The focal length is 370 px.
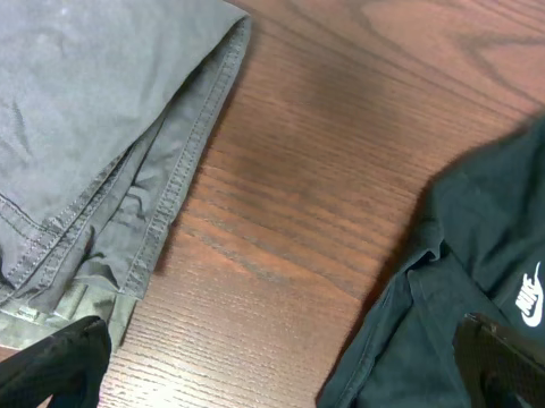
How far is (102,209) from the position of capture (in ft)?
0.77

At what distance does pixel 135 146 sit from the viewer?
0.800 feet

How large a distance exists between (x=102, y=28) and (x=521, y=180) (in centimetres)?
32.8

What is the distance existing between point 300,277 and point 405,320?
0.08 metres

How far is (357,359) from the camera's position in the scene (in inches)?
10.23

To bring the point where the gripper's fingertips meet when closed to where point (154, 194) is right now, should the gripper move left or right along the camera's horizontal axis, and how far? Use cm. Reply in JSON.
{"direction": "left", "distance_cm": 8.0}

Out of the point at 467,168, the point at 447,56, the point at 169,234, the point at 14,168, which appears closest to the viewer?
the point at 14,168

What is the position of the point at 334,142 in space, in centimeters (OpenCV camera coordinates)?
(5.0, -5.0, 29.7)

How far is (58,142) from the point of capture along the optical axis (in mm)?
217

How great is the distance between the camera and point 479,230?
0.29m

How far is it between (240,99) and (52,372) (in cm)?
25.3

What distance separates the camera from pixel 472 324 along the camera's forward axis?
0.09 metres

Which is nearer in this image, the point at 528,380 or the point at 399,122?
the point at 528,380

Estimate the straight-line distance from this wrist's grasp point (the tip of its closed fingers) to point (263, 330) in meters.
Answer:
0.18

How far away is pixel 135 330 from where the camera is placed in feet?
0.85

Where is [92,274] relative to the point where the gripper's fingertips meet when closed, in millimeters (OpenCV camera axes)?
(-112, 9, 132)

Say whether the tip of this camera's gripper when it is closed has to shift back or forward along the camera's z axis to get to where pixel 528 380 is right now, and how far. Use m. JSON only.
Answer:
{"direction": "back", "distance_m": 0.028}

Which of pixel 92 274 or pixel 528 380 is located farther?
pixel 92 274

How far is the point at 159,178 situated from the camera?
251mm

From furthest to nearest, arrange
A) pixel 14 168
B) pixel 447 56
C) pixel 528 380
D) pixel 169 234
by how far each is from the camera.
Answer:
1. pixel 447 56
2. pixel 169 234
3. pixel 14 168
4. pixel 528 380

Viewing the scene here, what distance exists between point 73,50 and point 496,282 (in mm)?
340

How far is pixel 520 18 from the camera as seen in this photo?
1.099 feet

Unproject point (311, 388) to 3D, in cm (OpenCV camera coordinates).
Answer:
(2.8, 13.3, 26.3)

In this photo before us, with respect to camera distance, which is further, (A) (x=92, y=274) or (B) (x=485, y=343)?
(A) (x=92, y=274)

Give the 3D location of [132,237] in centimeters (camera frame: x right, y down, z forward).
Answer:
(-8.9, 2.1, 23.7)

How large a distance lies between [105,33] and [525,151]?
0.32 meters

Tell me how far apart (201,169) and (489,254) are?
0.776ft
